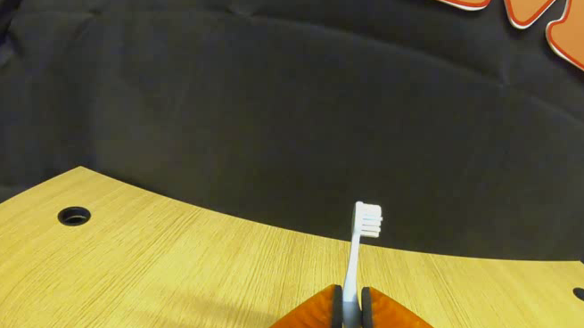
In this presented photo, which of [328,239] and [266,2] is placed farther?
[328,239]

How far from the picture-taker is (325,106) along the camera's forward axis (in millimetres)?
340

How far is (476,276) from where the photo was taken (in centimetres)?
35.8

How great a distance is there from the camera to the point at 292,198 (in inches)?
15.87

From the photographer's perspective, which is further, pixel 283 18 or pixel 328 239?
pixel 328 239

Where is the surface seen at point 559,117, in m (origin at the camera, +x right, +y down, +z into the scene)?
(0.385, -0.083, 0.276)

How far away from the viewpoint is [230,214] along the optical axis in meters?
0.439

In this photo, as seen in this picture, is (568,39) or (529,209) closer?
(568,39)

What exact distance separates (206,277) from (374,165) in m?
0.266

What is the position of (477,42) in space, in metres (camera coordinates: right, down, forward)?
(0.218, -0.175, 0.265)

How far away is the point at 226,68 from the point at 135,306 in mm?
332

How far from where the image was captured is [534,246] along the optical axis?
1.236 feet

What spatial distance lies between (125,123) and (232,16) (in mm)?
251

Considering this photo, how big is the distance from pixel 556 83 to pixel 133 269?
62.1 centimetres

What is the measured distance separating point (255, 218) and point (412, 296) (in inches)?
10.37

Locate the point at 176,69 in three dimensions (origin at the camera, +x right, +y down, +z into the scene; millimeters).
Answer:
(-166, -144, 354)

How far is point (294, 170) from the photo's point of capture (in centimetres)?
38.3

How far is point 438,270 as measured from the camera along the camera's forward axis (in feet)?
1.224

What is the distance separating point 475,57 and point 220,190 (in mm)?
409

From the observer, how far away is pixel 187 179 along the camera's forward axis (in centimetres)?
42.5

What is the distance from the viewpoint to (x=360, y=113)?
0.336m
